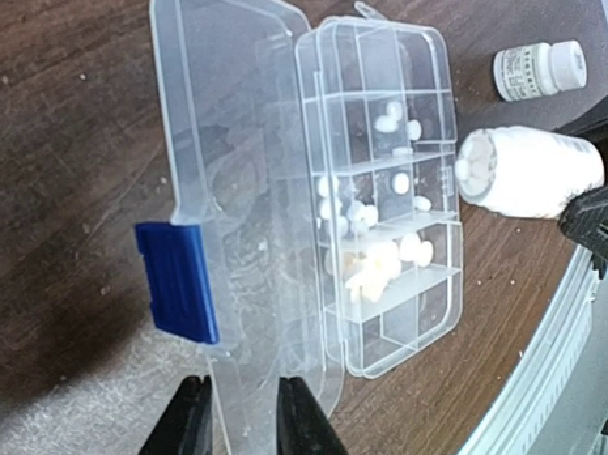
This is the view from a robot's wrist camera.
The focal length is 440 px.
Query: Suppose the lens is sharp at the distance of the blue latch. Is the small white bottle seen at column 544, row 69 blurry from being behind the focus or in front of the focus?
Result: behind the focus
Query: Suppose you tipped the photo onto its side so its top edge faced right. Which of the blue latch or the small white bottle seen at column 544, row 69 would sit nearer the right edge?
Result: the small white bottle
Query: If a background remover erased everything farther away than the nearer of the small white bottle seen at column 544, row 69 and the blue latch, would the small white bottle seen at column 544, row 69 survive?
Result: no
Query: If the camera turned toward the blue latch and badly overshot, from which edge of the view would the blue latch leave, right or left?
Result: right
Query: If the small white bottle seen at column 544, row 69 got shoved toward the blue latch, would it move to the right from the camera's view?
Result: no
